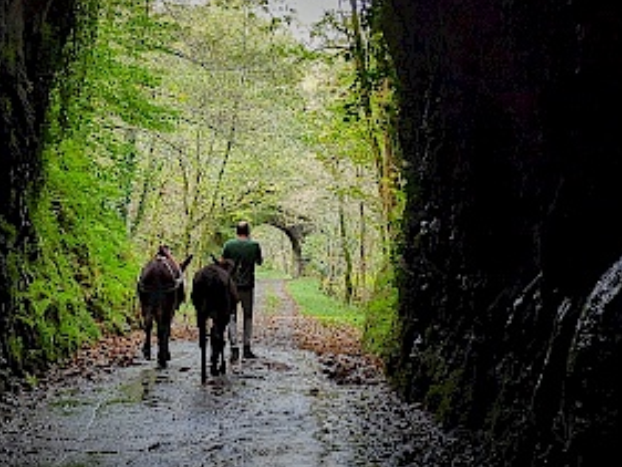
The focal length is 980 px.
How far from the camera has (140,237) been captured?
28163 millimetres

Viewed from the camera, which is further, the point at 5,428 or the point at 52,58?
the point at 52,58

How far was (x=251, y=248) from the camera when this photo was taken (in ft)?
52.7

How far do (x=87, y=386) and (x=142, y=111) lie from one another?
26.5 ft

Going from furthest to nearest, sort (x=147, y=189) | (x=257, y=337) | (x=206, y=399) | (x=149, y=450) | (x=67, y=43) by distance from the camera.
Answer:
(x=147, y=189) > (x=257, y=337) > (x=67, y=43) > (x=206, y=399) > (x=149, y=450)

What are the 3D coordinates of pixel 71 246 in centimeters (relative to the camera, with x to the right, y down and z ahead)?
(-447, 26, 1815)

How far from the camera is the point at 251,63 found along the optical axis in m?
28.8

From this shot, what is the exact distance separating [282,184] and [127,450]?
2479 centimetres

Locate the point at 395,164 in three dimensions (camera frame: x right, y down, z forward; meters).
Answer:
(1.44, -1.18, 17.08)

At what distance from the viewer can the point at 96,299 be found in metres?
19.4

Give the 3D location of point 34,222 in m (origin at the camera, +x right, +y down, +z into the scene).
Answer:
(-4.36, -0.17, 15.22)

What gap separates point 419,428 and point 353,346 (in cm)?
933

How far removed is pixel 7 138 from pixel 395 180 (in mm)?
7033

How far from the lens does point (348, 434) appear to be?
954cm

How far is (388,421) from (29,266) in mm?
6841

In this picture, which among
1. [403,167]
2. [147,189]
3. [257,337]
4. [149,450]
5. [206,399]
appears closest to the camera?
[149,450]

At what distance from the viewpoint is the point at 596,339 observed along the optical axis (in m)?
5.91

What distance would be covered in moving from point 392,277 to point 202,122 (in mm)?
15119

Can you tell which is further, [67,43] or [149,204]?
[149,204]

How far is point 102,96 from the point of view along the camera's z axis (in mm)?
18490

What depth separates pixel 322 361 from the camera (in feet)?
54.0

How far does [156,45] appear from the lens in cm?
2083

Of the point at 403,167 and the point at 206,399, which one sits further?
the point at 403,167
